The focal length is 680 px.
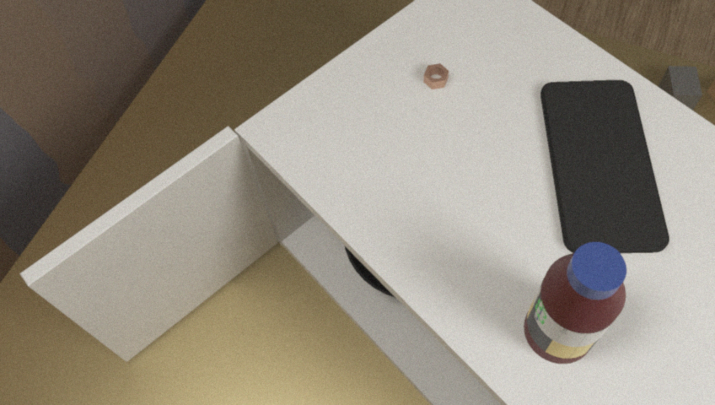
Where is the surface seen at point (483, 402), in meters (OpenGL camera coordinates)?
(0.122, -0.194, -0.657)

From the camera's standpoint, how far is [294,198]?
709 millimetres

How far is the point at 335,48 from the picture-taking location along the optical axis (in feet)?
2.954

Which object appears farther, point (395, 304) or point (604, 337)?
point (395, 304)

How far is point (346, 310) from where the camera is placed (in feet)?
2.332

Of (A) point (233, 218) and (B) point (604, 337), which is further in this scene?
(A) point (233, 218)

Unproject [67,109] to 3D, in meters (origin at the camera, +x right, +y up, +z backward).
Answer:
(-0.368, 0.118, -0.857)

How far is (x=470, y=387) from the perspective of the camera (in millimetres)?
665

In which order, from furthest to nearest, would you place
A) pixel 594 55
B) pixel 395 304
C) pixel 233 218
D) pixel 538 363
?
1. pixel 395 304
2. pixel 233 218
3. pixel 594 55
4. pixel 538 363

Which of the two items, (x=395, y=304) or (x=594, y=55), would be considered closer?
(x=594, y=55)

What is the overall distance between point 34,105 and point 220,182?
1.115 ft

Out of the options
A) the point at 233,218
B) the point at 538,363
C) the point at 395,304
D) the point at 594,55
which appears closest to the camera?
the point at 538,363

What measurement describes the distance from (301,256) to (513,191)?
28.6 centimetres

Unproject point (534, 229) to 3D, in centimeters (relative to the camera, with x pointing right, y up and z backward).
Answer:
(13.5, -2.1, -51.8)

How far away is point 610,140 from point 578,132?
0.084 feet

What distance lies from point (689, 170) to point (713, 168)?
1.9 centimetres

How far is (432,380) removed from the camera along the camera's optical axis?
67.0 centimetres

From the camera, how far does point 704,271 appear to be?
494 millimetres

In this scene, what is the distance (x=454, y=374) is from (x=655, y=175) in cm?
27.4

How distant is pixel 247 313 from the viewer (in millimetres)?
728

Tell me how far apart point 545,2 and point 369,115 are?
4.804 ft

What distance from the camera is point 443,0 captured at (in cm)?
63.8

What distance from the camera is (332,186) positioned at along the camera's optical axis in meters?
0.547
